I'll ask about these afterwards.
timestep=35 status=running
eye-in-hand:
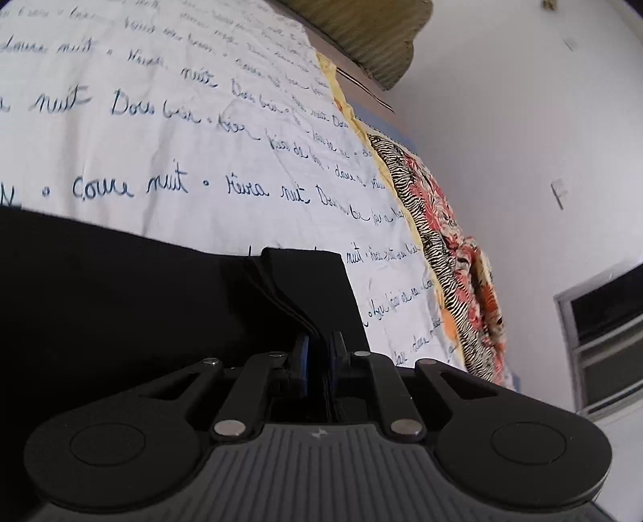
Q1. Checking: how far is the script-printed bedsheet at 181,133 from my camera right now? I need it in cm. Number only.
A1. 19.2

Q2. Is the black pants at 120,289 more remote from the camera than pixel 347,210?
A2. no

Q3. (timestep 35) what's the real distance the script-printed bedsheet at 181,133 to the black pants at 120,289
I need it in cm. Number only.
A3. 13.3

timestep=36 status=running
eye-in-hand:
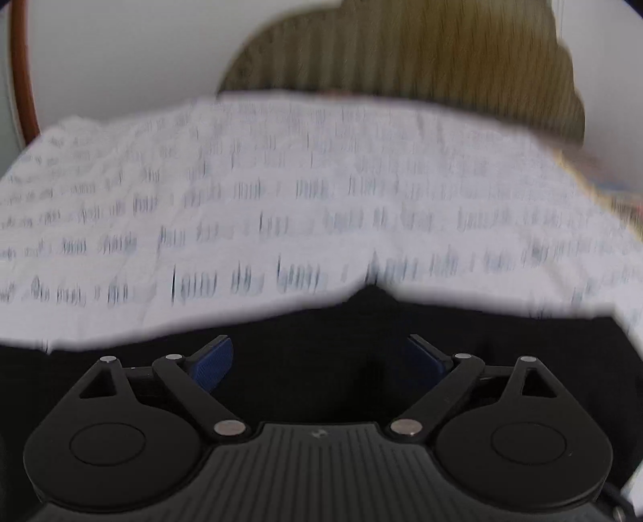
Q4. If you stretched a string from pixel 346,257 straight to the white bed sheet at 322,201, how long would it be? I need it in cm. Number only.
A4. 8.5

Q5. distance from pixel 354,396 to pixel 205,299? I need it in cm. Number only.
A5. 12.4

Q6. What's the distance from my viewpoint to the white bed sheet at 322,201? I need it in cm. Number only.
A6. 30.1

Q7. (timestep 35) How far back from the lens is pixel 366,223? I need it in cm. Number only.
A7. 43.6

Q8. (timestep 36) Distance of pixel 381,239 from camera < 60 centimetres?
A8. yes

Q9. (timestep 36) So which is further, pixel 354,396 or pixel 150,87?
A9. pixel 150,87

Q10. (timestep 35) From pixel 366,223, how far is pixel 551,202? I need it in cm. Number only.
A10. 168.0

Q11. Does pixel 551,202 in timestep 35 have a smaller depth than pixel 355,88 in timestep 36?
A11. no

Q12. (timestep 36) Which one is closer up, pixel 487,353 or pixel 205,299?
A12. pixel 487,353

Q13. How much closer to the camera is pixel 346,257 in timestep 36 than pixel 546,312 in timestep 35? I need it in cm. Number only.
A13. 123.3

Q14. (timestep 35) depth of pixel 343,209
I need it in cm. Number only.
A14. 37.2

